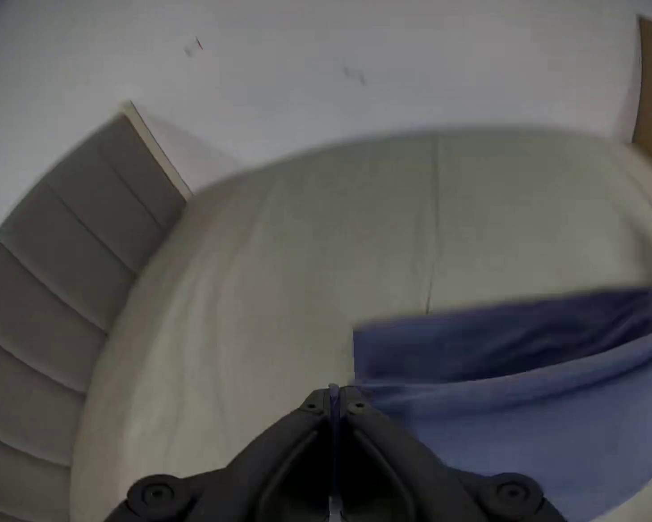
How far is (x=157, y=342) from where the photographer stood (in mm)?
306

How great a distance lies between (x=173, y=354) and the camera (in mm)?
280

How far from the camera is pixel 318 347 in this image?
0.228 meters

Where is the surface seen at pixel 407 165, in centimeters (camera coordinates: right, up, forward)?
(13.4, 16.0, 39.1)

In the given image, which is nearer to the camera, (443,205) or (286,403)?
(286,403)

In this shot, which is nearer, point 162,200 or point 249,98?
point 249,98

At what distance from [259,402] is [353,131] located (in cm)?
61.8

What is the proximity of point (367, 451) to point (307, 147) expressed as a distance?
0.615 m

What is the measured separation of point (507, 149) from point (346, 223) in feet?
1.114

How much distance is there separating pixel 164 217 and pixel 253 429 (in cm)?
65.5

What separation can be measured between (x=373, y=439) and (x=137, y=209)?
2.388 ft

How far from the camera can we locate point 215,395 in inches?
8.83

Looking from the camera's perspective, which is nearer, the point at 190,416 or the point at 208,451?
the point at 208,451

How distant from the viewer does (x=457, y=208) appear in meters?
0.293

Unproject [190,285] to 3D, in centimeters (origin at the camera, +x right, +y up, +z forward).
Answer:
(-21.4, -3.4, 36.3)

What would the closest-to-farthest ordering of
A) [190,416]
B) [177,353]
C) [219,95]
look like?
[190,416], [177,353], [219,95]

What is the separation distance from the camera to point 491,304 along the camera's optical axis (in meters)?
0.198

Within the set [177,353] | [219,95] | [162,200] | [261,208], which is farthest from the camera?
[162,200]

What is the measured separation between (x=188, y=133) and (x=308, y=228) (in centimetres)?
55.6

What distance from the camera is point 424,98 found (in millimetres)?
505

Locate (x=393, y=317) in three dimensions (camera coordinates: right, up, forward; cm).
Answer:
(6.2, -5.2, 22.4)

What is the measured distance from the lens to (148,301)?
0.382 metres

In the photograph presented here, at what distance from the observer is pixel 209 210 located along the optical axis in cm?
52.4
